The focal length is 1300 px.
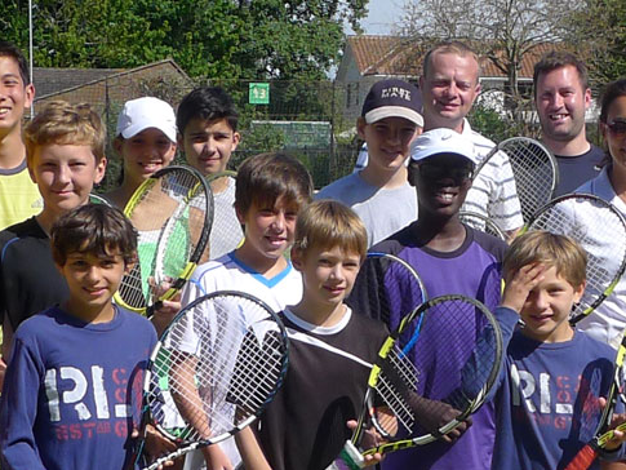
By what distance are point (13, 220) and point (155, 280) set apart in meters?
0.48

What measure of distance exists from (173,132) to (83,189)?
59 centimetres

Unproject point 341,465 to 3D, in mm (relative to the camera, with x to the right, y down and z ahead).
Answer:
(70, 569, 3215)

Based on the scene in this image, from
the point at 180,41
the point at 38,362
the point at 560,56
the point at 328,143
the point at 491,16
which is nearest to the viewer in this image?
the point at 38,362

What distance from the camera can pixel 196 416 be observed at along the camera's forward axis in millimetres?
3098

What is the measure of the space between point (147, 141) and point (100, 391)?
1225 mm

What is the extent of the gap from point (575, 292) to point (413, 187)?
757mm

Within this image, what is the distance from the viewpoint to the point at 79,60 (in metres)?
39.3

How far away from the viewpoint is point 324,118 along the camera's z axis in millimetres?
18979

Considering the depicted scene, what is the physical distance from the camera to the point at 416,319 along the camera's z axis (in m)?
3.21

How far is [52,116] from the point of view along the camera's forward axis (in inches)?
144

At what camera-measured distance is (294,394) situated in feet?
10.7

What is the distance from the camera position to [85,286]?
3054mm

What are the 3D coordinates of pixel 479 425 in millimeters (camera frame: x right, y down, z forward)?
(424, 486, 3345)

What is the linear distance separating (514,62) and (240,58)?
655 inches

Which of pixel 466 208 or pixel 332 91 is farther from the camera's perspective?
pixel 332 91

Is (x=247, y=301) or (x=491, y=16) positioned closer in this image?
(x=247, y=301)

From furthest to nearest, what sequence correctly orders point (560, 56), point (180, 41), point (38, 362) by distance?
point (180, 41) > point (560, 56) > point (38, 362)

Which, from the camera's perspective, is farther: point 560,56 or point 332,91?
point 332,91

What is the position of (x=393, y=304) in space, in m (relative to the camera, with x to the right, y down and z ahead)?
(0.21, 0.18, 3.48)

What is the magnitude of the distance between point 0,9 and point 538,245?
38214 mm

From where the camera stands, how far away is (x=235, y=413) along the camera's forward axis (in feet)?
10.4

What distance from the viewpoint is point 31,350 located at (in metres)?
2.98
